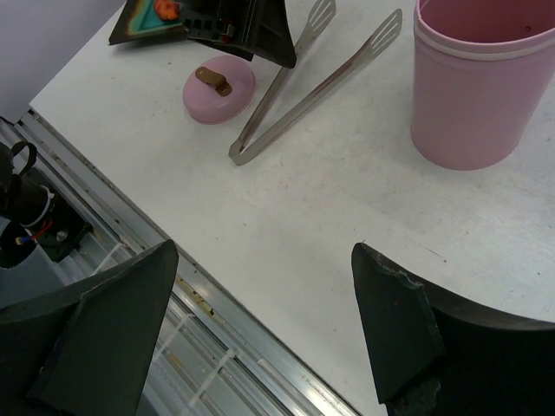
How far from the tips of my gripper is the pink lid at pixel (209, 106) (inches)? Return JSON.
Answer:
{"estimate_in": 14.3}
